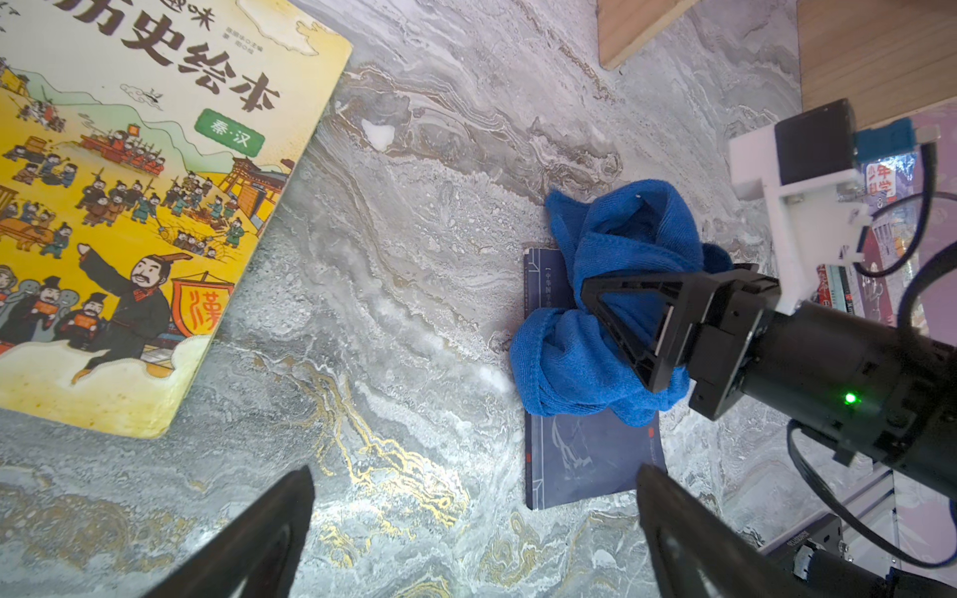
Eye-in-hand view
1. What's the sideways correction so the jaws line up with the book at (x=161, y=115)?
Left 164 mm.
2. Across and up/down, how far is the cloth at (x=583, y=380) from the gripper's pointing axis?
Right 71 mm, down 59 mm.
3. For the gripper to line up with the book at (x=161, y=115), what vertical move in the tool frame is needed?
Up 87 mm.
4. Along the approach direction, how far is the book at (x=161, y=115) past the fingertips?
133 mm.
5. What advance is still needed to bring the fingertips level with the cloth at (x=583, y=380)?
110 mm.
